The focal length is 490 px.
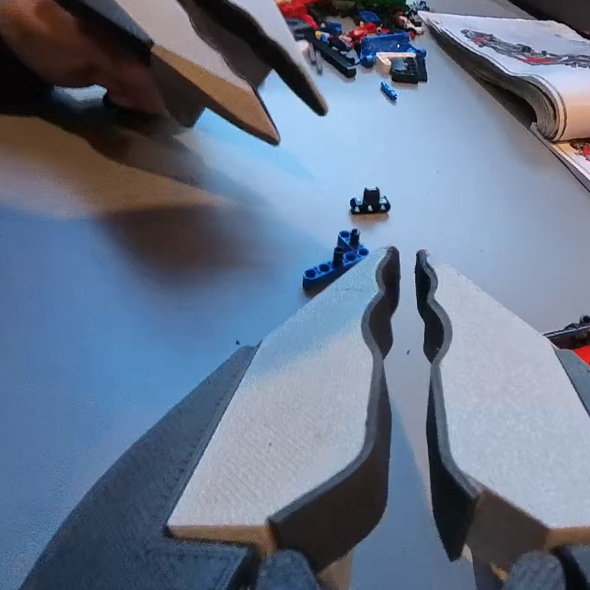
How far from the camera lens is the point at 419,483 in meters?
0.176

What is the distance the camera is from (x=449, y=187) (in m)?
0.310

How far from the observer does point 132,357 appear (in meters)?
0.221

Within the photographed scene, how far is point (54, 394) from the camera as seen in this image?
21.0cm

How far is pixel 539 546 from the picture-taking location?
2.23 inches

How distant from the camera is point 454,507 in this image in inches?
2.67

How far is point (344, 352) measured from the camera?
3.71 inches

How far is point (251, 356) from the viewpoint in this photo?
98 millimetres

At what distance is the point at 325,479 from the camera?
2.76 inches
